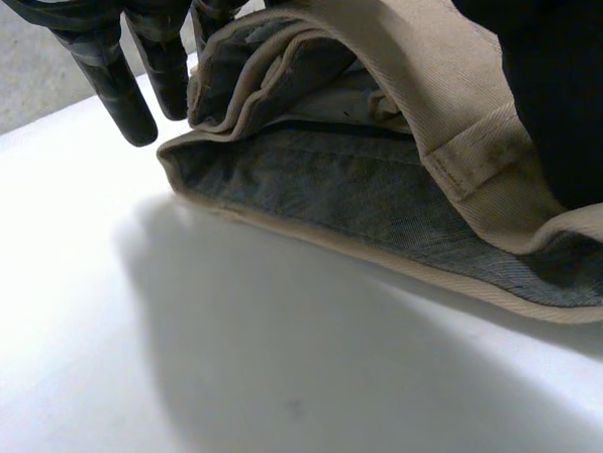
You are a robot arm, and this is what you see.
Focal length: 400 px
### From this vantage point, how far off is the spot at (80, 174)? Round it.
14 in.

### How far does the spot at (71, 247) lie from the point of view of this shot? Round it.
Looks like 11 in.

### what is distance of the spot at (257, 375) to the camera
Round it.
It's roughly 7 in from the lens.

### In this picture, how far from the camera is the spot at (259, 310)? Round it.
Roughly 8 in.

